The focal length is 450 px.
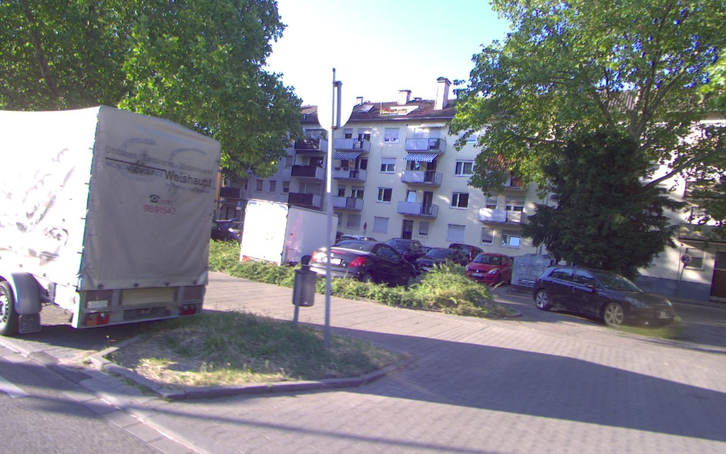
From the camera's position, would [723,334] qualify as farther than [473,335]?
Yes

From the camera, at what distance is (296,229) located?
12.8m

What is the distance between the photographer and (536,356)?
22.4 ft

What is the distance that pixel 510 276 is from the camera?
22.7 meters

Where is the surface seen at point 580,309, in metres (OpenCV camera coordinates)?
(6.13, 2.23, 12.68)

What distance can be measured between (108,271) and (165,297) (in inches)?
28.9

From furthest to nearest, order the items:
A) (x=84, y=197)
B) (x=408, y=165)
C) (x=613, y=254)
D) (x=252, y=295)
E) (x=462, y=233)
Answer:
(x=408, y=165)
(x=462, y=233)
(x=613, y=254)
(x=252, y=295)
(x=84, y=197)

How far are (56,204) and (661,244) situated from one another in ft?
72.1

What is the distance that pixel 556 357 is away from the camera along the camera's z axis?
6939 millimetres

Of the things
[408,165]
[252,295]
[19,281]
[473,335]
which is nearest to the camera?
[19,281]

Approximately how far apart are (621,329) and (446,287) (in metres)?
5.03

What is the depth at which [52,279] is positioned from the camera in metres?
4.68

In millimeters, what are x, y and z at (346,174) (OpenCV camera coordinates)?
(-1634, -4951, 43991)

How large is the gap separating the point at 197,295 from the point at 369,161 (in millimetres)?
39381

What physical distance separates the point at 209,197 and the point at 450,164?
3624 centimetres

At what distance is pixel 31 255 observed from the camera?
15.9 feet

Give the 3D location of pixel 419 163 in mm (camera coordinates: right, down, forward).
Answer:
(5235, -5642, 41740)

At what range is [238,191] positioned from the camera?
51.2 m

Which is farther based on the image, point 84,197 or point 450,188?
point 450,188

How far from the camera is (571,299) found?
12961 millimetres

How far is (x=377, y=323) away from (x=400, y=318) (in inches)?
34.5

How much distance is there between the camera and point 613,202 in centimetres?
2085

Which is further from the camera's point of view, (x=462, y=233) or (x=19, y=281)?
(x=462, y=233)
